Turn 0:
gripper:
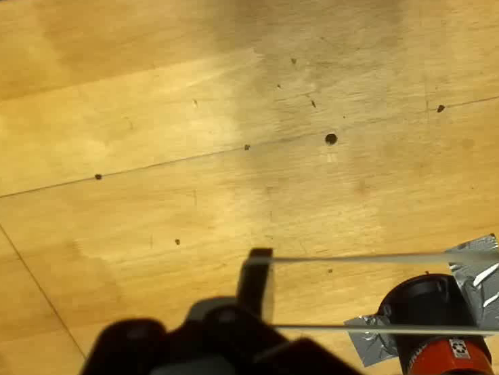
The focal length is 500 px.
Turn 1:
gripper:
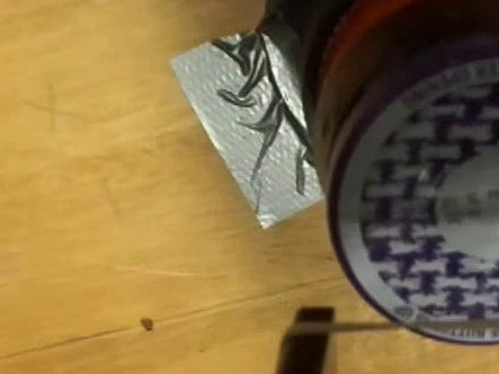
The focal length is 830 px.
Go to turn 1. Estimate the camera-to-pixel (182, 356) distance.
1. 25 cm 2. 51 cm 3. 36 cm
3. 36 cm
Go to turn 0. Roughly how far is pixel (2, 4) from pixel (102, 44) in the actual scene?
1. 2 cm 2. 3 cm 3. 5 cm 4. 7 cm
4. 7 cm
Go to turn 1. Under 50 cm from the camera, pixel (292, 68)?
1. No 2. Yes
2. Yes
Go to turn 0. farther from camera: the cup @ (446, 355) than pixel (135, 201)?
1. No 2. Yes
1. No
